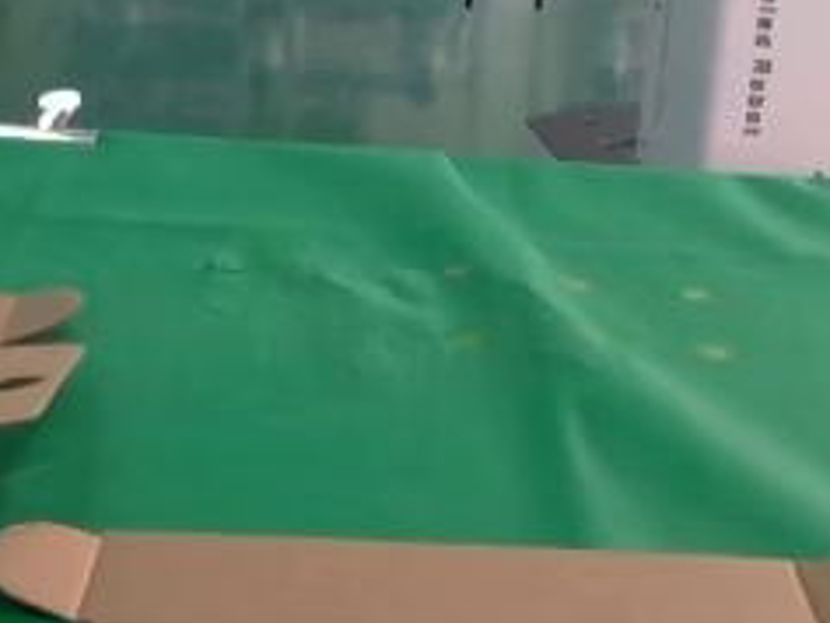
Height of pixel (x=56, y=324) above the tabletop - 0 cm
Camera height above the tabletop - 31 cm
